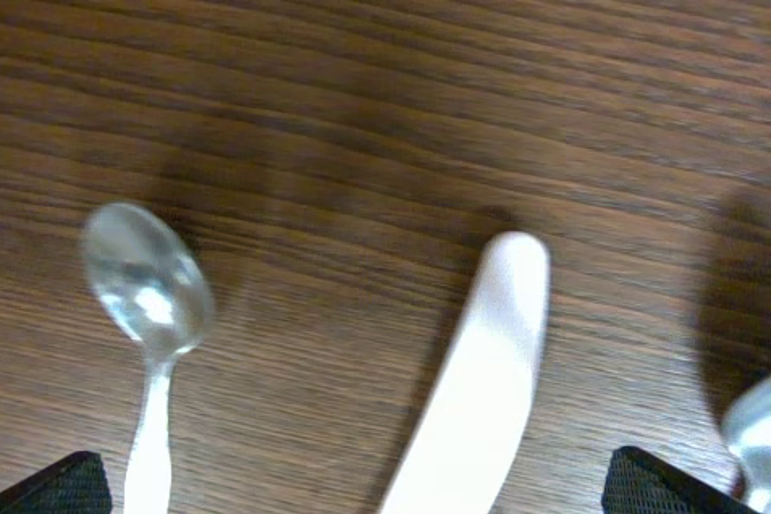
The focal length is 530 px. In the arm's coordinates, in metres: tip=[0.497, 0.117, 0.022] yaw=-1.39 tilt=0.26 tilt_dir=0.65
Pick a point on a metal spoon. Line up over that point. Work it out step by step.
Metal spoon: at (149, 283)
Spot straight below the gripper: (369, 412)
Offset right in the image ≈ -0.042 m
Offset up in the image ≈ 0.032 m
Image right, in the arm's axes = (cos(yaw), sin(yaw)) = (cos(-1.39), sin(-1.39)) = (0.180, -0.984)
Image up, in the arm's axes = (-sin(yaw), cos(yaw)) = (0.984, 0.180)
Move = offset right · image right + offset up · image up = -0.042 · (0.180, -0.984) + 0.032 · (0.984, 0.180) = (0.024, 0.047) m
Goal = tip + move = (0.497, 0.117) + (0.024, 0.047) = (0.521, 0.164) m
Distance to move = √(0.024² + 0.047²) = 0.053 m
Lined up before the move (within 0.02 m)? 0.053 ≥ 0.02, so no
